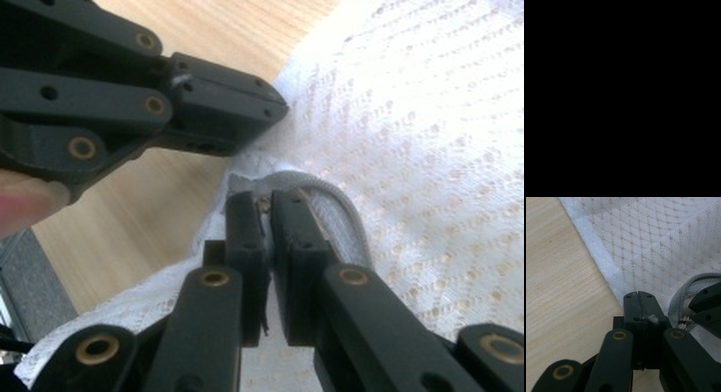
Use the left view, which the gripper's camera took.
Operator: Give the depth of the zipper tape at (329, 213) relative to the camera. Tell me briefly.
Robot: It's about 4 inches away.
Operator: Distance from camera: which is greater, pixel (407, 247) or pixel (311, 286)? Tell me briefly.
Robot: My answer is pixel (407, 247).
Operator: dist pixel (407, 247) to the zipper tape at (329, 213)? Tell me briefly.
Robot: Estimated: 1 inch.
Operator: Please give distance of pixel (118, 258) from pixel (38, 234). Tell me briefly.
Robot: That's roughly 2 inches.
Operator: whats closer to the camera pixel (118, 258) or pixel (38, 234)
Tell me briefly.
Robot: Closer: pixel (118, 258)
